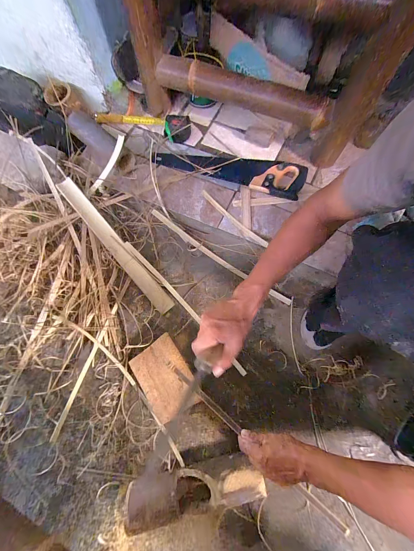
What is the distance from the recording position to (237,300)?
0.413 m

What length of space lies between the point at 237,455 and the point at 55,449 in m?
0.408

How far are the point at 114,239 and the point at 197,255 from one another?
8.95 inches

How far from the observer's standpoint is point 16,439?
51.3cm

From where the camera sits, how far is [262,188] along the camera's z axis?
654mm

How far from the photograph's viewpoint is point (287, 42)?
67.8 centimetres

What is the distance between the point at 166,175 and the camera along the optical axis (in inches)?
27.05

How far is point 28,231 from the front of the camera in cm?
62.4

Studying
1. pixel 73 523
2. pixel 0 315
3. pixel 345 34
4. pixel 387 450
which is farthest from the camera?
pixel 345 34

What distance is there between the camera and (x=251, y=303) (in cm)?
40.4

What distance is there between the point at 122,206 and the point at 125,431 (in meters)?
0.587

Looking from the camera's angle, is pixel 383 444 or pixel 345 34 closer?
pixel 383 444

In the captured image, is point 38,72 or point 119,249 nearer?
point 119,249

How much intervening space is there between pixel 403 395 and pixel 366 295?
0.767 feet

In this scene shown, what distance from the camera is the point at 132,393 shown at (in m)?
0.549

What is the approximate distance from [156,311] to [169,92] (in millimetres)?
671

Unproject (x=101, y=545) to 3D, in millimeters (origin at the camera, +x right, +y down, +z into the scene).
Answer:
(-216, 552, 467)

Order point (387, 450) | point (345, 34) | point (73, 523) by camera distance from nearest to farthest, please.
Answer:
point (73, 523) → point (387, 450) → point (345, 34)

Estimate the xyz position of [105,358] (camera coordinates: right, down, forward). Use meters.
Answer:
(-0.255, 0.208, 0.573)

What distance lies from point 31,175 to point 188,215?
1.537 feet

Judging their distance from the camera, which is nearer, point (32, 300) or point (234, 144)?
point (32, 300)

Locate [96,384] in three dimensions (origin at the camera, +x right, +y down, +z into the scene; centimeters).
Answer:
(-26.9, 26.7, 55.9)

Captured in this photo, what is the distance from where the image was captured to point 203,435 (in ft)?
1.728
